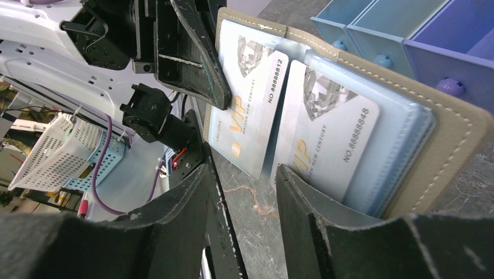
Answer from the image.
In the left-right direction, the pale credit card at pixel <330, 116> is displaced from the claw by 0.039 m right.
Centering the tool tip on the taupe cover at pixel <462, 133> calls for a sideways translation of 0.070 m right.
